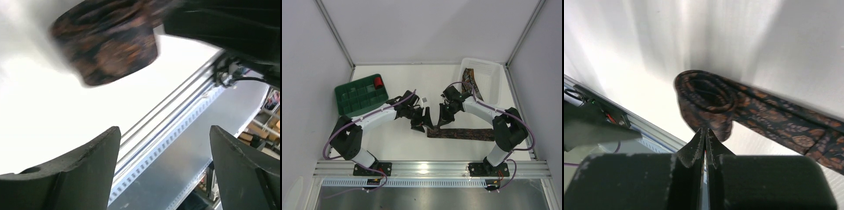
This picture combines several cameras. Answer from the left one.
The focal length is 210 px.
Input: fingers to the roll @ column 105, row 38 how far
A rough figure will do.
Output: About 0.08 m.
